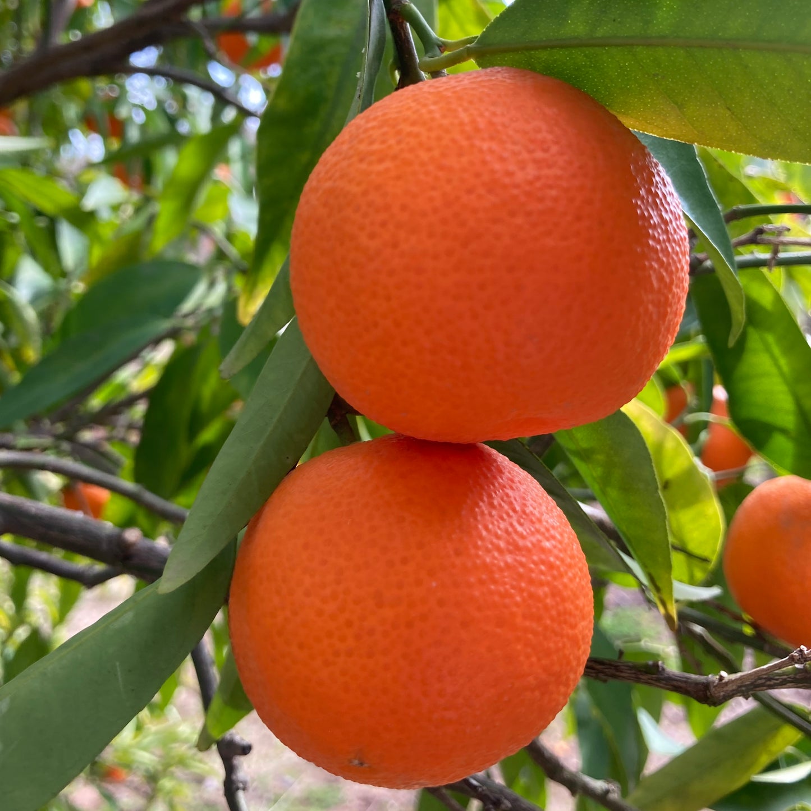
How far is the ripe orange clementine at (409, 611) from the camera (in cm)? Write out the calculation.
Endpoints: (227, 611), (593, 611)
Actual span: about 6.0 cm
Span in the image = 593 - 227 = 366 px
Focal length: about 1510 px
Depth = focal length * actual span / span in the image = 1510 * 6.0 / 366 = 24.8 cm
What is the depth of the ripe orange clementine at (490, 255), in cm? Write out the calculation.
Endpoints: (289, 255), (688, 255)
Actual span: about 6.3 cm
Span in the image = 688 - 289 = 399 px
Depth = focal length * actual span / span in the image = 1510 * 6.3 / 399 = 23.8 cm
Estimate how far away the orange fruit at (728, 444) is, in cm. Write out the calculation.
Endpoints: (713, 387), (747, 464)
Actual span: about 3.0 cm
Span in the image = sqrt((747 - 713)^2 + (464 - 387)^2) = 84 px
Depth = focal length * actual span / span in the image = 1510 * 3.0 / 84 = 53.9 cm
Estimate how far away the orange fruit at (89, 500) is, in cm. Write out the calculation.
Endpoints: (61, 489), (105, 505)
Actual span: about 2.2 cm
Span in the image = sqrt((105 - 61)^2 + (505 - 489)^2) = 47 px
Depth = focal length * actual span / span in the image = 1510 * 2.2 / 47 = 70.7 cm
